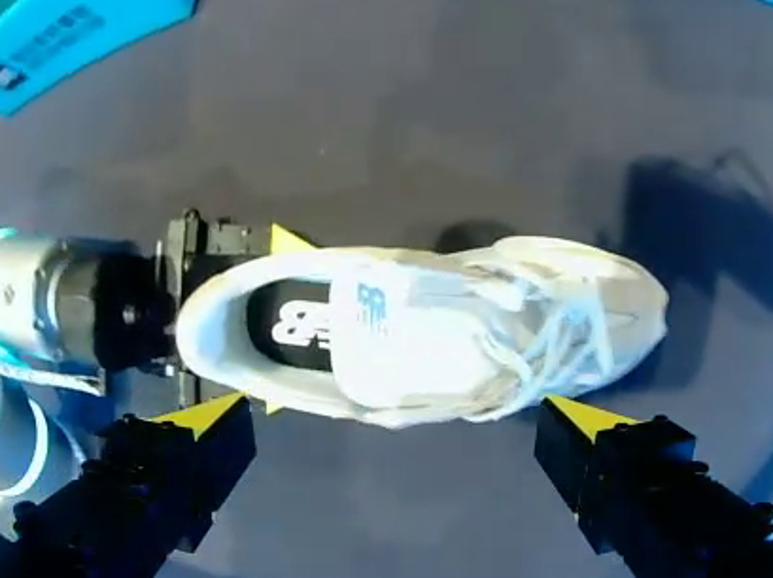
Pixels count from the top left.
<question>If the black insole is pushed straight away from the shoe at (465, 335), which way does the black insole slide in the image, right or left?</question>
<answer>Left</answer>
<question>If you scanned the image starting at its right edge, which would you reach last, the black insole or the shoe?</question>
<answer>The black insole</answer>
